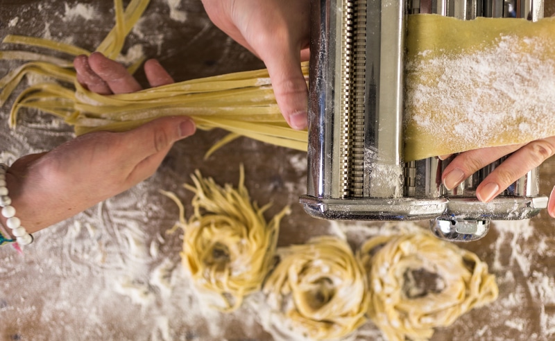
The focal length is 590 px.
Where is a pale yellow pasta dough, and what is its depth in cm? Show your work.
Pixel: (227, 240)
Edge pixels: (211, 178), (240, 304)
Size in the image = √((240 - 211)² + (304 - 178)²) = 129 px
True size ≈ 12.5 cm
Depth = focal length × true size / size in the image = 590 × 12.5 / 129 = 57.2 cm
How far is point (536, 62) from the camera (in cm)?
39.5
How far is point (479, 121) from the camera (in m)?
0.400
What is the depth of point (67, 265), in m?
0.587
